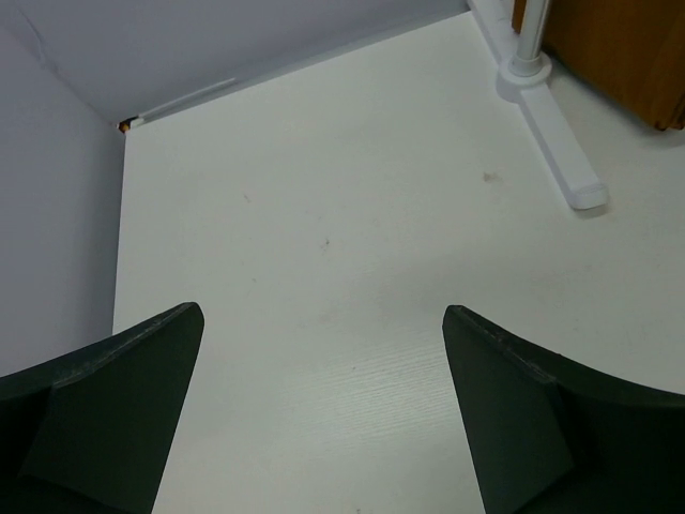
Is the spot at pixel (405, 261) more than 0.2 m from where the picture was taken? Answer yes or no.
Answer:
yes
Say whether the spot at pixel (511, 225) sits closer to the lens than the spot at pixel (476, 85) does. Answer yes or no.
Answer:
yes
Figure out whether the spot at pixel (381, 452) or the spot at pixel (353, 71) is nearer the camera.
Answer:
the spot at pixel (381, 452)
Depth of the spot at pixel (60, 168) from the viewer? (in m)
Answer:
0.548 m
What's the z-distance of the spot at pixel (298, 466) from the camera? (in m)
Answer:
0.396 m
